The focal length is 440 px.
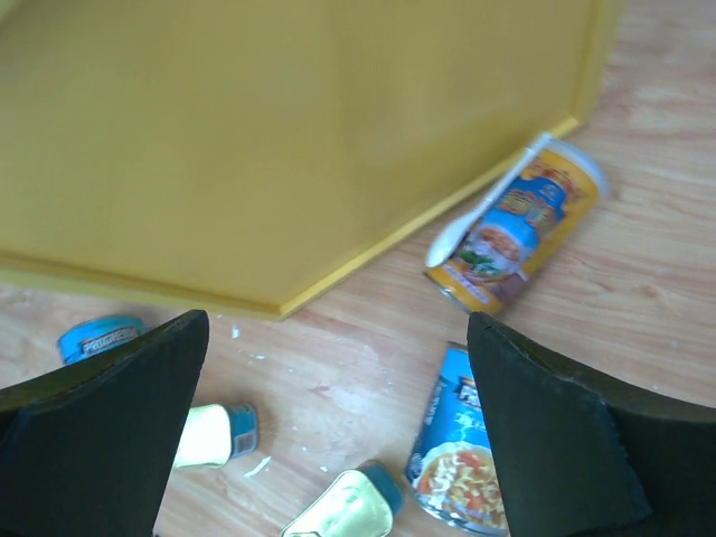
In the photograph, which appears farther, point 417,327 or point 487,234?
point 417,327

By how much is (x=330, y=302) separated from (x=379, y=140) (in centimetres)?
20.7

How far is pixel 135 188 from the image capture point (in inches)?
7.94

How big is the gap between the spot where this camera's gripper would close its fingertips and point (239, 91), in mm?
107

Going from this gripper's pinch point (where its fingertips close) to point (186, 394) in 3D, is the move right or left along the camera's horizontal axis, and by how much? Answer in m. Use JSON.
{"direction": "left", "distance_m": 0.045}

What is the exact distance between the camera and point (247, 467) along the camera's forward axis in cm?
43.1

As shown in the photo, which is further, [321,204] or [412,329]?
[412,329]

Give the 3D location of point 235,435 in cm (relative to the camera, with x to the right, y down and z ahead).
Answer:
(-10.9, 15.5, 39.4)

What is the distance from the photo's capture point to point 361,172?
0.29 m

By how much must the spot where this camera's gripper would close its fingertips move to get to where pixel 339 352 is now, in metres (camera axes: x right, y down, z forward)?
(-0.008, 0.065, 0.271)

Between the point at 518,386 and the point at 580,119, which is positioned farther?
the point at 580,119

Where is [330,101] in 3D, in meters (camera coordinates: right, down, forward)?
(-0.012, -0.081, 0.213)

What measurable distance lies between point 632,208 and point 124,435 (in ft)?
1.27

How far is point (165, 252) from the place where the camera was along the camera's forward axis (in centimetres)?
25.6

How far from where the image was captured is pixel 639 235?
348 mm

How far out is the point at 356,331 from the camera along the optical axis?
1.371 ft

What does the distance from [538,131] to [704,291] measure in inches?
6.94

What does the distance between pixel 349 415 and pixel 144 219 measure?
26.5 centimetres

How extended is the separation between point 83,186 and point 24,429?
0.15 m

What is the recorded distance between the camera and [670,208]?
1.125ft

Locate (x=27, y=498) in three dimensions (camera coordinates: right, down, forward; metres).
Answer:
(-0.053, 0.038, 0.070)

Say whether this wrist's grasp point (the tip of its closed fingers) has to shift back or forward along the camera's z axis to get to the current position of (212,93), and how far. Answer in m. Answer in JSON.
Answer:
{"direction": "forward", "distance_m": 0.026}

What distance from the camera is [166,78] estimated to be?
16.1 cm

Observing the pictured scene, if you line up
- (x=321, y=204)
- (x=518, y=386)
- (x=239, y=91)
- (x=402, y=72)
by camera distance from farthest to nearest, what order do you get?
1. (x=321, y=204)
2. (x=402, y=72)
3. (x=239, y=91)
4. (x=518, y=386)

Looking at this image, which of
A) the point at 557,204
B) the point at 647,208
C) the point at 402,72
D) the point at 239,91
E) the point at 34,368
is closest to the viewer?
the point at 239,91

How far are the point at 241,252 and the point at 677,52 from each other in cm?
39.4

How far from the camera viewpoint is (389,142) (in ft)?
0.89
